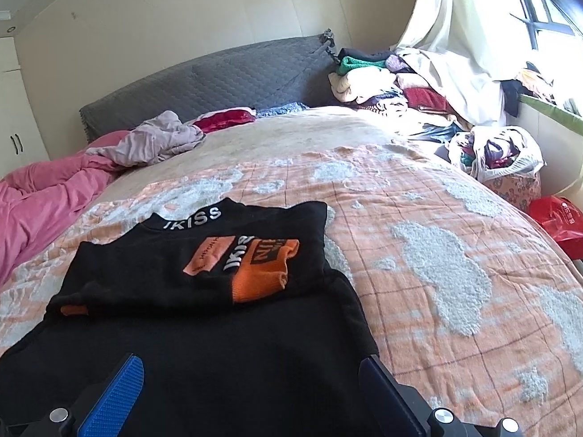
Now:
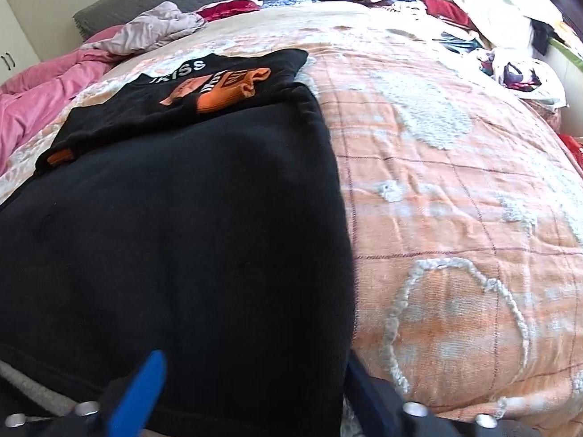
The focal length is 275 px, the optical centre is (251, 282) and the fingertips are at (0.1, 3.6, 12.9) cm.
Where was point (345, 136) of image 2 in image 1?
[390, 347]
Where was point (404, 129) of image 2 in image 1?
[439, 323]
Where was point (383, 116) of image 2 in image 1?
[420, 310]
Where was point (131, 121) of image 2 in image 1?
[157, 299]
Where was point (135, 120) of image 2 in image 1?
[161, 298]
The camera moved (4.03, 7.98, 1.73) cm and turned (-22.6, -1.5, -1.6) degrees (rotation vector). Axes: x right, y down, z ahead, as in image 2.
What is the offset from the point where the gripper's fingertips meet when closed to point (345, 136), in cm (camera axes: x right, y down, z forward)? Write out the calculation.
Match in image 1: (390, 347)
Lens distortion: too large to triangulate
Estimated depth ≈ 16.5 cm
Right of the camera ≈ 6.6 cm
Down from the camera ≈ -10.2 cm
Offset = (right, down, depth) - fingertips = (6.6, -10.2, 16.5) - (0.1, 3.6, 12.9) = (6.5, -13.8, 3.6) cm
Between the fingers? no
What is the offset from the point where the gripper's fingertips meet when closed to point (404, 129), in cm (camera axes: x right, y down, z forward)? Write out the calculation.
Match in image 1: (439, 323)
Lens distortion: too large to triangulate
Estimated depth ≈ 15.8 cm
Right of the camera ≈ 11.5 cm
Down from the camera ≈ -11.4 cm
Offset = (right, down, depth) - fingertips = (11.5, -11.4, 15.8) - (0.1, 3.6, 12.9) = (11.4, -15.0, 2.9) cm
Between the fingers? no
